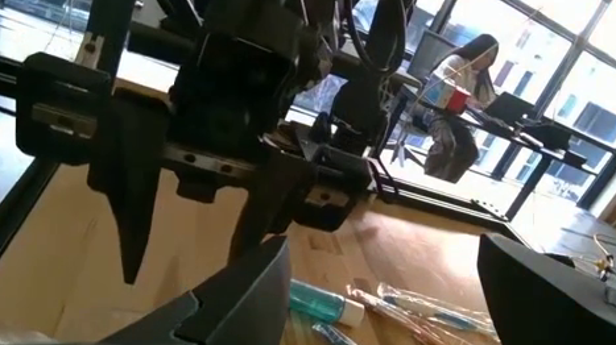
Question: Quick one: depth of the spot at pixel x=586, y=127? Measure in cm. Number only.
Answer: 439.0

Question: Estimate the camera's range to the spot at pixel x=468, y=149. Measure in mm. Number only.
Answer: 3309

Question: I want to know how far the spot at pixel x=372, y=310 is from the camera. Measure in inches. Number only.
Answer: 17.5

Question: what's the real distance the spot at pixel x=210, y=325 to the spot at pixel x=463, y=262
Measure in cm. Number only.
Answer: 63.1

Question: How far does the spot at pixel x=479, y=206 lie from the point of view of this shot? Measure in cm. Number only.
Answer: 84.2

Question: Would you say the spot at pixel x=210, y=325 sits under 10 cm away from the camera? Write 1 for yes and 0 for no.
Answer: 1

